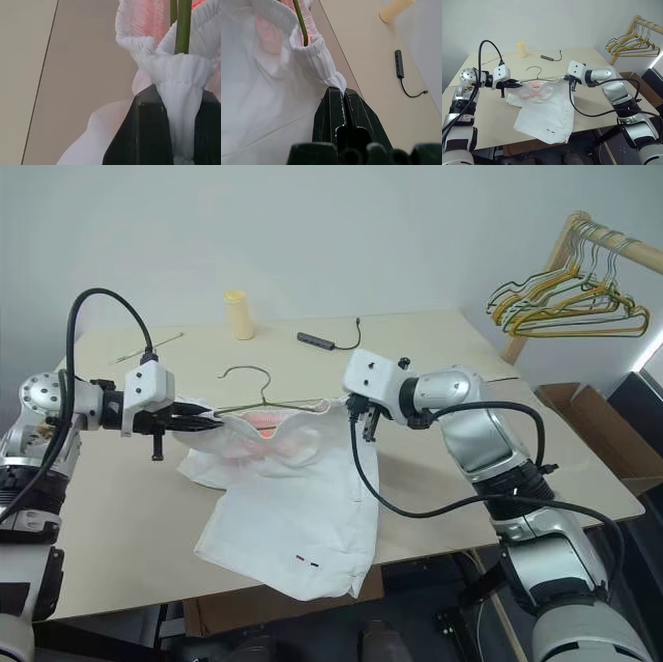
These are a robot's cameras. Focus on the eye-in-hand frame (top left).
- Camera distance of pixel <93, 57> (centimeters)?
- About 30.6 cm
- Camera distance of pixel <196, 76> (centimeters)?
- About 7.3 cm
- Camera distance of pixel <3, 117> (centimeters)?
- About 33.3 cm
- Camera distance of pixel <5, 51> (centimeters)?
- About 37.9 cm
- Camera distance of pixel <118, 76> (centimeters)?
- About 28.0 cm
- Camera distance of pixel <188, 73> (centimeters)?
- About 7.3 cm
